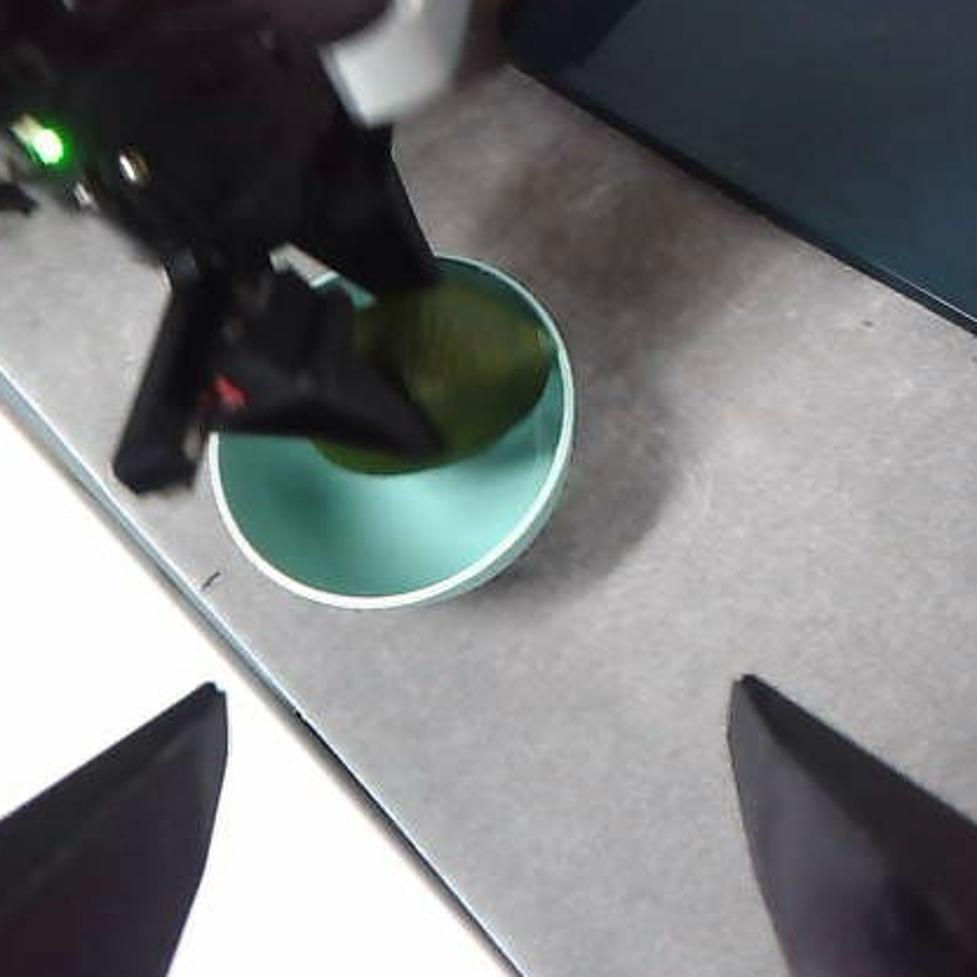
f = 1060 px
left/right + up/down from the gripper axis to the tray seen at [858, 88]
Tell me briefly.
The gripper should go 0.136 m right and 0.058 m up.
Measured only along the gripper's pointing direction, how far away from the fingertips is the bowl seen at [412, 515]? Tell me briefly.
0.232 m along the approach axis.
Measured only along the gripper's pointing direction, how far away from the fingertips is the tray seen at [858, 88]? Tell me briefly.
0.298 m along the approach axis.
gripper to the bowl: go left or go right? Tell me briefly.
Left, as far as I can tell.
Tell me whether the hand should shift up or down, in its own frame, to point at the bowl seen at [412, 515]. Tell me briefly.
It's down.
